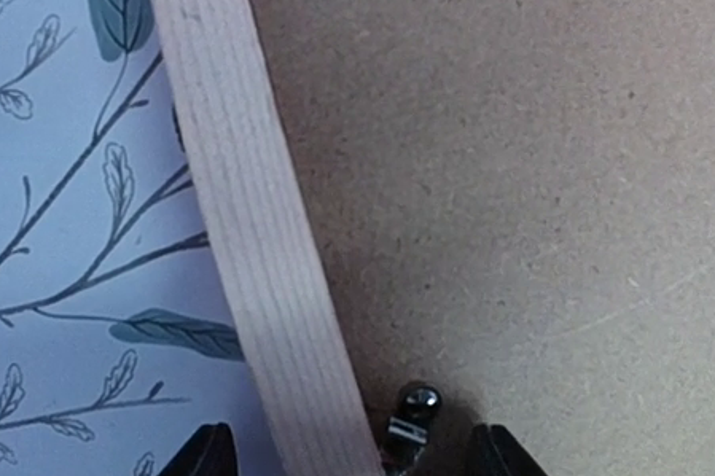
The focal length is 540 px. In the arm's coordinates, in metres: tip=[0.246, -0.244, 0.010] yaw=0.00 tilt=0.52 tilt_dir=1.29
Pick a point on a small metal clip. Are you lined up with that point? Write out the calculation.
Small metal clip: at (411, 416)
Going straight down, the gripper lands at: (352, 451)
Gap right in the image ≈ 0.012 m
Gap up in the image ≈ 0.005 m
Image right, in the arm's axes = (cos(yaw), sin(yaw)) = (cos(0.00), sin(0.00)) = (1.000, 0.000)
Image up, in the arm's axes = (-sin(yaw), cos(yaw)) = (0.000, 1.000)
Move = gap right × image right + gap up × image up = 0.012 × (1.000, 0.000) + 0.005 × (0.000, 1.000) = (0.012, 0.005) m
New position = tip + move = (0.246, -0.244) + (0.012, 0.005) = (0.258, -0.239) m
Length of the move = √(0.012² + 0.005²) = 0.013 m
Lined up (within 0.02 m)? 0.013 < 0.02, so yes
